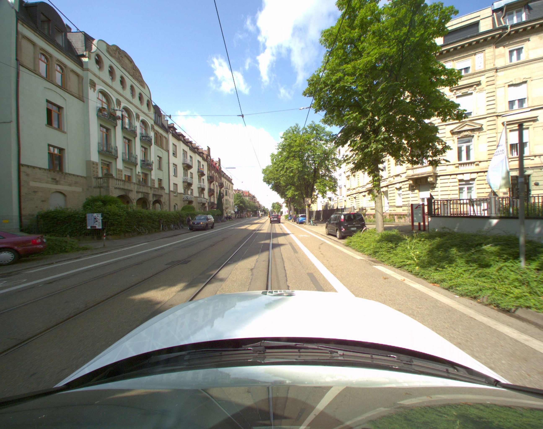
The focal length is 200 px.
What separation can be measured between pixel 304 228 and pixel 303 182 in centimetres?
687

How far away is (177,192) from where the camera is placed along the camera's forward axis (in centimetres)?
3731

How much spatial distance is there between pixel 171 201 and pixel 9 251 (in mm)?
28047

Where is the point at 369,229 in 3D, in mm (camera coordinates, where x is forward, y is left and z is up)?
(10405, -4839, -794)

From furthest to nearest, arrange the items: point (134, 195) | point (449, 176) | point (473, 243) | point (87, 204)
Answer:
point (134, 195) → point (449, 176) → point (87, 204) → point (473, 243)

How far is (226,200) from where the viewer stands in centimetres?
7425

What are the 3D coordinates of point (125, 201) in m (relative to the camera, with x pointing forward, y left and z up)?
(23.19, 17.08, 1.31)

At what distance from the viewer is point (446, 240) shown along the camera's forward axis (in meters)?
5.29

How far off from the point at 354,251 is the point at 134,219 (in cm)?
1681

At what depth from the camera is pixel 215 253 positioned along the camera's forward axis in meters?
8.30

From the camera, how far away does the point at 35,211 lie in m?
14.8

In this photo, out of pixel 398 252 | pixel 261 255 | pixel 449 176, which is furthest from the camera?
pixel 449 176

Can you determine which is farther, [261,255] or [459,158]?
[459,158]

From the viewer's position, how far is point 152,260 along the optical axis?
7195 mm

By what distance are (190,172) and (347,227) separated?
132 ft

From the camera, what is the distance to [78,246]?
10589 mm

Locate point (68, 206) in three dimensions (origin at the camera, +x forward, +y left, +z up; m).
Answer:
(17.18, 17.52, 0.61)

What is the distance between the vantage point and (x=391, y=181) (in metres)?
24.6

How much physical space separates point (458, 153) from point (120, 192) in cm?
3248

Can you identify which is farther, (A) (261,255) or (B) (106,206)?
(B) (106,206)

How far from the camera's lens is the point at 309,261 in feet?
22.0

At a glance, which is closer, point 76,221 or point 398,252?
point 398,252

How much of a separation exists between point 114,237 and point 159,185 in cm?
1989
